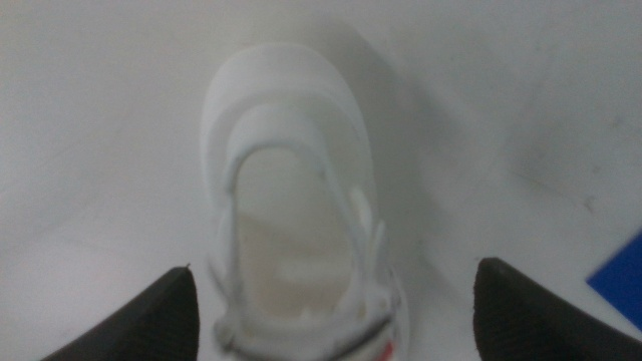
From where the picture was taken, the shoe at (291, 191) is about 14.5 cm away.
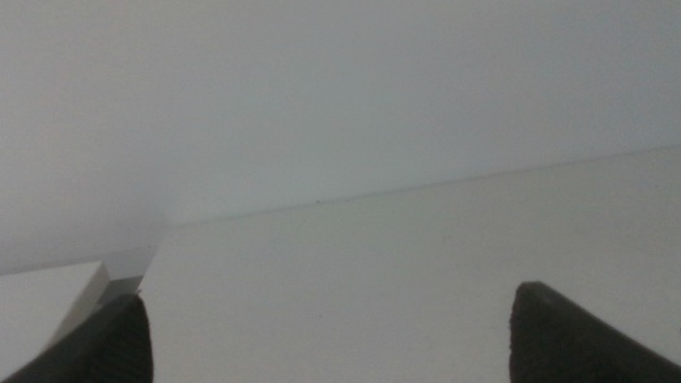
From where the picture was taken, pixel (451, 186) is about 63.9 cm away.
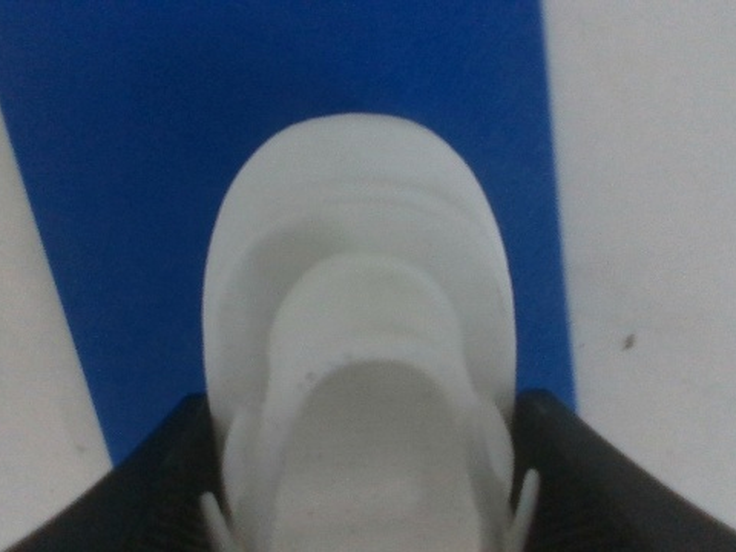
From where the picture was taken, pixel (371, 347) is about 12.3 cm away.
